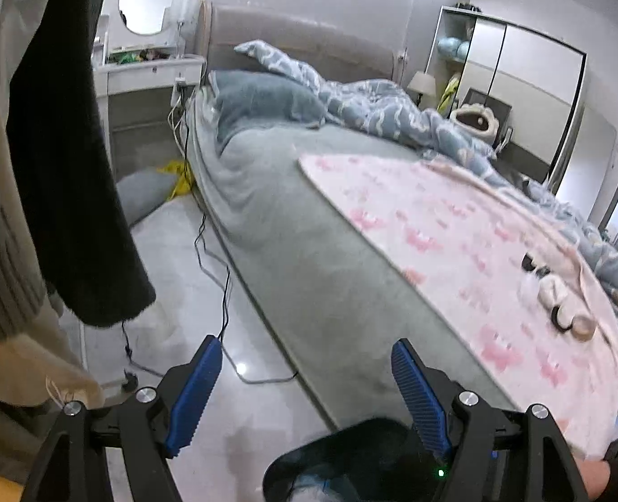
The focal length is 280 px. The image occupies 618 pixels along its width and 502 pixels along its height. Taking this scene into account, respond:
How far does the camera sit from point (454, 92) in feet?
6.939

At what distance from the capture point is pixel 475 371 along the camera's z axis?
25.3 centimetres

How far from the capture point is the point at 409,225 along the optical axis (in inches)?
17.34

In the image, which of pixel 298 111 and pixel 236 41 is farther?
pixel 236 41

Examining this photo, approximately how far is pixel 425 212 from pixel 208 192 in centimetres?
72.8

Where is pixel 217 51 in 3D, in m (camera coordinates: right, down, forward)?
(-0.474, -1.070, 1.128)

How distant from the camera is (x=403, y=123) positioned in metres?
0.936

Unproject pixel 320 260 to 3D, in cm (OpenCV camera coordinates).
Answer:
(1.9, 1.6, 45.8)

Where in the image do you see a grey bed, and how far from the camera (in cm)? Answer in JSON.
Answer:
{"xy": [308, 249], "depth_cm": 48.3}

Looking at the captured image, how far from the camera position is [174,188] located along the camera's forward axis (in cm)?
120.4

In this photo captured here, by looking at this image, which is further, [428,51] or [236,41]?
[428,51]

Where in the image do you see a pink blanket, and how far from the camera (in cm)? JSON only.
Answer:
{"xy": [464, 249], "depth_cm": 41.3}

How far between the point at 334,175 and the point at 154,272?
0.666 m

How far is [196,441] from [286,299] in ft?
1.251

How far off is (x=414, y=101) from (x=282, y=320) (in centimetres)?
248.3

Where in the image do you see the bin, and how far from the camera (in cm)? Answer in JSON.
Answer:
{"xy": [280, 469], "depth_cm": 25.0}

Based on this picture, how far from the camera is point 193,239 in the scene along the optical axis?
99.1 cm

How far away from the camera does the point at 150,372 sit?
55.6cm

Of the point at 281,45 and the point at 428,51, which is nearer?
the point at 281,45

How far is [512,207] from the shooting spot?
1.779ft
